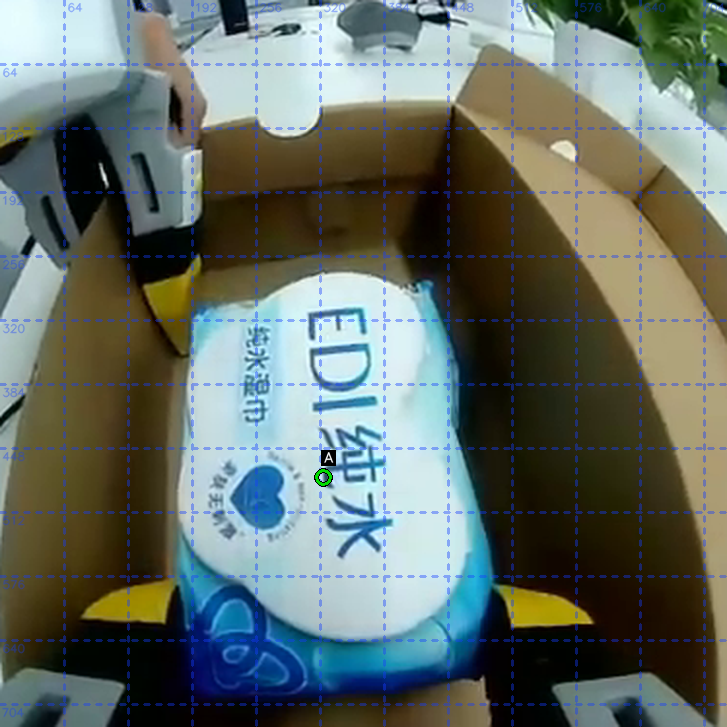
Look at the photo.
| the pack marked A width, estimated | 7.5 centimetres. |
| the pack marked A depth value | 9.8 centimetres. |
